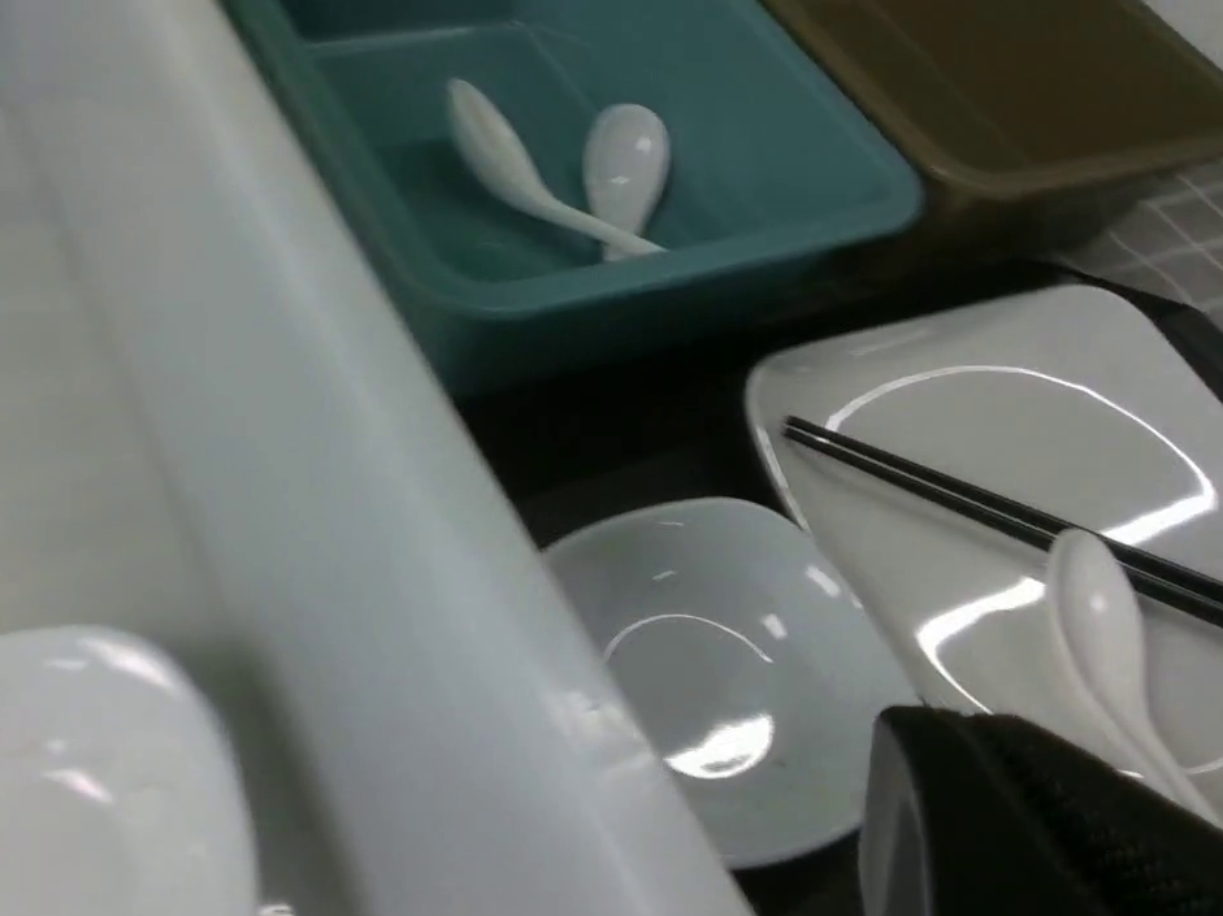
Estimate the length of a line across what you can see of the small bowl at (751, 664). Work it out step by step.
Actual size ≈ 12.5 cm
Opposite edges: (659, 505), (849, 831)
Size in the image = √((849 − 659)² + (831 − 505)²) = 377 px
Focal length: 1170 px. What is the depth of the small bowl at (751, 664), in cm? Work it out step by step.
Depth = focal length × actual size ÷ size in the image = 1170 × 12.5 ÷ 377 = 38.8 cm
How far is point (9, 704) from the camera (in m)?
0.314
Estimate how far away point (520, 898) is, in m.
0.252
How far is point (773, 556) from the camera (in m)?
0.419
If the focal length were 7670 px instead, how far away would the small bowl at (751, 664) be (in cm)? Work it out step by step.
Depth = focal length × actual size ÷ size in the image = 7670 × 12.5 ÷ 377 = 254.3 cm
